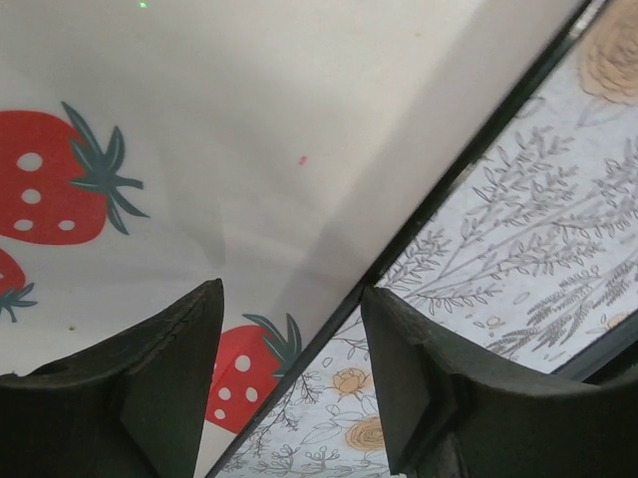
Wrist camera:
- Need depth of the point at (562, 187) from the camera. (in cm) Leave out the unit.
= 16.1
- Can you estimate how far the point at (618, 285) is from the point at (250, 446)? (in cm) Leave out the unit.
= 20.2
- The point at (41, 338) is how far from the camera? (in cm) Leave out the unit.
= 16.3
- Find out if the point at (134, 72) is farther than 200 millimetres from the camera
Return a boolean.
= False
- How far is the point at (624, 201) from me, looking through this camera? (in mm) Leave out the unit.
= 169
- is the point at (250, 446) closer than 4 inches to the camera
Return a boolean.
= False
